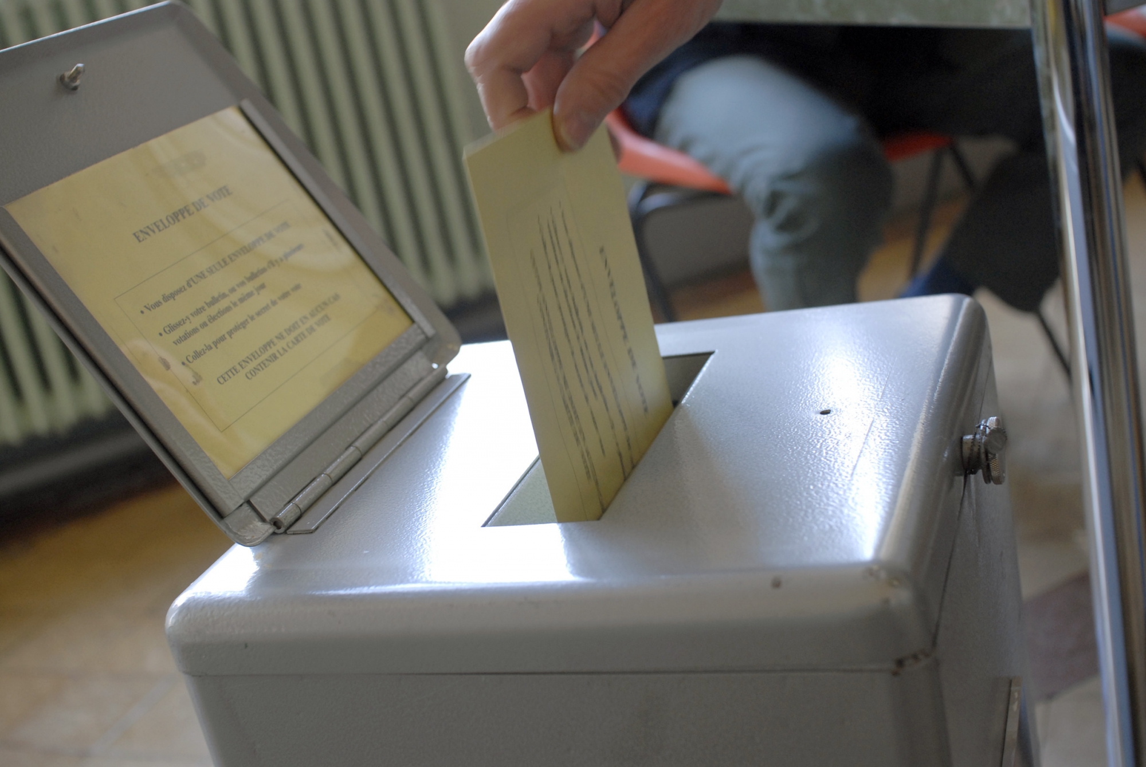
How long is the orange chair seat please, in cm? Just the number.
37

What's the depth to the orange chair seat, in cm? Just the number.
181

